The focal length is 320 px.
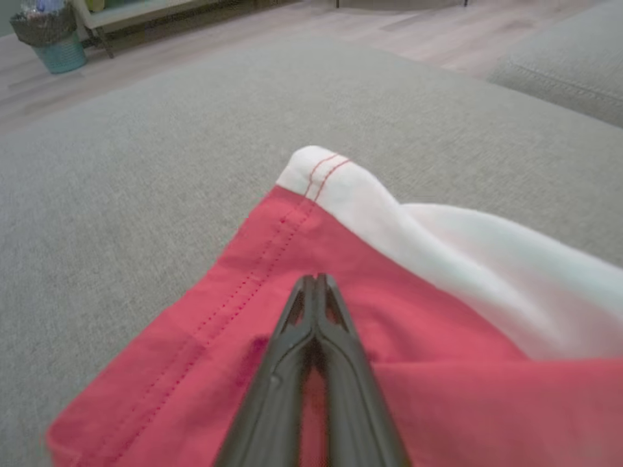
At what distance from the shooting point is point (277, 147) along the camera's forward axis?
21.7 centimetres

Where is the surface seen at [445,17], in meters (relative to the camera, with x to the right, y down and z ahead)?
(0.685, -1.106, 1.697)

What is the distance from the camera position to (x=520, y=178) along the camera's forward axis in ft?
0.57

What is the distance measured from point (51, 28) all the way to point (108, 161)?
171.8 centimetres

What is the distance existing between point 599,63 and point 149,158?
0.48m

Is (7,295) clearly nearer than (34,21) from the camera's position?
Yes

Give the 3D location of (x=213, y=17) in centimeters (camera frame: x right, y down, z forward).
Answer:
(-59.4, -130.9, 202.1)

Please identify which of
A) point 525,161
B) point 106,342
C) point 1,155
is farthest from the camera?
point 1,155

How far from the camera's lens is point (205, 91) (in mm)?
306

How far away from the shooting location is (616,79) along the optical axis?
0.34 meters

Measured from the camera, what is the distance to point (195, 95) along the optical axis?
0.30 metres

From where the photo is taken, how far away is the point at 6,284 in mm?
168

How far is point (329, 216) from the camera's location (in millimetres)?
127

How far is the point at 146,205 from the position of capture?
0.623ft

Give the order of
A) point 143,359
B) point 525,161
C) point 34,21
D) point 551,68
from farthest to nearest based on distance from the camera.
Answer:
point 34,21
point 551,68
point 525,161
point 143,359

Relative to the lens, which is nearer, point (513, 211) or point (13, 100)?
point (513, 211)

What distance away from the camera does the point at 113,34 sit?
5.915 ft

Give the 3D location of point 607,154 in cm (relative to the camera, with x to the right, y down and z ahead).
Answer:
(18.0, -4.8, 19.2)

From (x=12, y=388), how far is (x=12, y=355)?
0.02 metres

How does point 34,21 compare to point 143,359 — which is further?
point 34,21

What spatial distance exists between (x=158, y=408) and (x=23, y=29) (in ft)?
6.37

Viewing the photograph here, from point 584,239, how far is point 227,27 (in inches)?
84.01

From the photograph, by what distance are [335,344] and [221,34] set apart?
6.782 feet
